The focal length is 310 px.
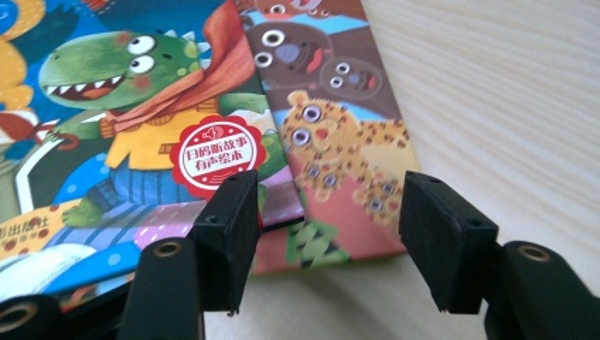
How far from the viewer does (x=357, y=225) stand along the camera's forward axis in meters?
0.115

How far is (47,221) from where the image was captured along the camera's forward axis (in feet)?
0.323

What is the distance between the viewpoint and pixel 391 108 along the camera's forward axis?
0.459 feet

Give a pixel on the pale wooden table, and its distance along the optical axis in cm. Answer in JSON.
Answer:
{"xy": [511, 92], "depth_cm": 17.8}

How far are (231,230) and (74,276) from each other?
0.061 m

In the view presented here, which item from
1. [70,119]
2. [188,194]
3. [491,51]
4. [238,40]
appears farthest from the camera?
[491,51]

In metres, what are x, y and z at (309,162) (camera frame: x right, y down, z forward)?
(0.004, -0.003, 0.128)

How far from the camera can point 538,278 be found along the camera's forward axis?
56 mm

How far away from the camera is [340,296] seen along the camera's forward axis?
0.434ft

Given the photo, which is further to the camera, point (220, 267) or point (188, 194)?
point (188, 194)

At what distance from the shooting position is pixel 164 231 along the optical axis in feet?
0.316

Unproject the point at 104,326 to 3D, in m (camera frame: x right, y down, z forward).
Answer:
(-0.038, 0.031, 0.060)

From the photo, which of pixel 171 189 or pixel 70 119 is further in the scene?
pixel 70 119

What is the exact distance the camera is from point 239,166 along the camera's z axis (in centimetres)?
10.7

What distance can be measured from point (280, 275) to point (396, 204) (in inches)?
2.35

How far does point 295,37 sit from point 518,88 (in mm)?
134

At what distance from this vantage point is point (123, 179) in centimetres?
10.6

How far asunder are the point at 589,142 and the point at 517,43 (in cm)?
7.5

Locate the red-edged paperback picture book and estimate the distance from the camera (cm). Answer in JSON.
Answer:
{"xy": [340, 150], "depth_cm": 13.0}
